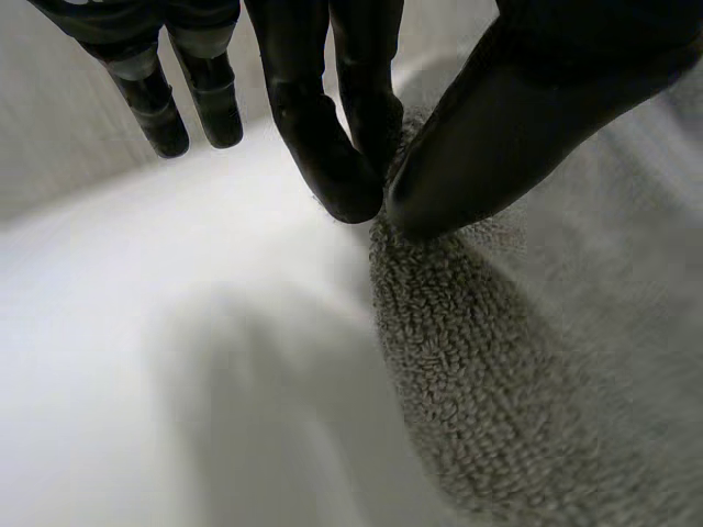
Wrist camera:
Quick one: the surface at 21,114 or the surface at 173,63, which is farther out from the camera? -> surface at 173,63
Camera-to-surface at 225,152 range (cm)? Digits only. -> 57
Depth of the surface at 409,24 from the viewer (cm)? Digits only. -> 81
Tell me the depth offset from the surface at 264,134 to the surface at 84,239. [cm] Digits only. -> -19
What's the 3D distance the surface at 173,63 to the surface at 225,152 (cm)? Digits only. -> 15
